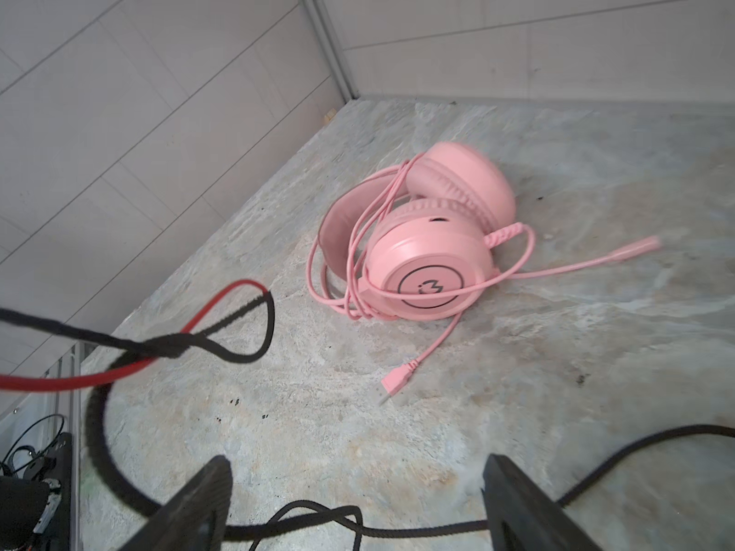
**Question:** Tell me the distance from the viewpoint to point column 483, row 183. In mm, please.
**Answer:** About 247 mm

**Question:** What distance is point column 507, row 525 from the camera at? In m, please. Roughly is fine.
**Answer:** About 0.08 m

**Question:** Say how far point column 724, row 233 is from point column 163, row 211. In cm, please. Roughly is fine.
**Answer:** About 74 cm

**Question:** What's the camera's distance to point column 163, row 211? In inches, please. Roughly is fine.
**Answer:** About 23 in

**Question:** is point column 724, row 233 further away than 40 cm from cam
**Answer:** Nope

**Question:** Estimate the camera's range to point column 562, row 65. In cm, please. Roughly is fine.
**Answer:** About 40 cm

